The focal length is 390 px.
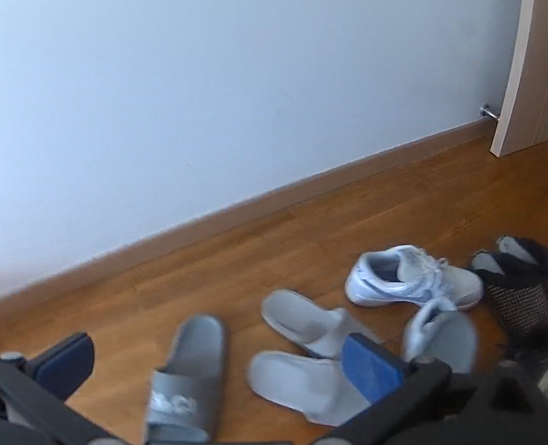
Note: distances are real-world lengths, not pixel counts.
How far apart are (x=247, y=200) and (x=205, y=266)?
15.7cm

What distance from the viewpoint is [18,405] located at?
61mm

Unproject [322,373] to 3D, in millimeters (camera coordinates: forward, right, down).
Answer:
(461, 67, 193)

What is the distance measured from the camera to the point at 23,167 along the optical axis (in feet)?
1.607

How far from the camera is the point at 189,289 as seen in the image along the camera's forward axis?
2.106 ft

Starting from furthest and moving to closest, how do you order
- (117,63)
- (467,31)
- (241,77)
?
1. (467,31)
2. (241,77)
3. (117,63)

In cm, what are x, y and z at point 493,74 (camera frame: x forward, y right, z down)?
(86.4, 61.5, -40.5)

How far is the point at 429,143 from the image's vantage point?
879mm

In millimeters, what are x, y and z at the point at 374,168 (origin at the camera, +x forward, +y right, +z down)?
(839, 230, -123)

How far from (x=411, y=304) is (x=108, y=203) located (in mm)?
544

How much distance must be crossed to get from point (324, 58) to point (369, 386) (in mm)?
625

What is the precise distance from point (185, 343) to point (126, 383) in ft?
0.382

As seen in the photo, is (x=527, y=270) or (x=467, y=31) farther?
(x=467, y=31)

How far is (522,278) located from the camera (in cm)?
53.7

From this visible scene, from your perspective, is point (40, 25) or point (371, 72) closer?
point (40, 25)

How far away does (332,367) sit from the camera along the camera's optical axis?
0.458 meters

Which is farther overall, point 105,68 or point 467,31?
point 467,31

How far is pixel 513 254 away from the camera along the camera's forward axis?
0.607 metres

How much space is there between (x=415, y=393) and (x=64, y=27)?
0.546 metres

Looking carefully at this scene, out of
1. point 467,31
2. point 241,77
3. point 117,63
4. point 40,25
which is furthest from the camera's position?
point 467,31

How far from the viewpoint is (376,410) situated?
7.0cm

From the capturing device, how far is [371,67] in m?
0.686

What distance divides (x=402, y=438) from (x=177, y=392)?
46.7cm
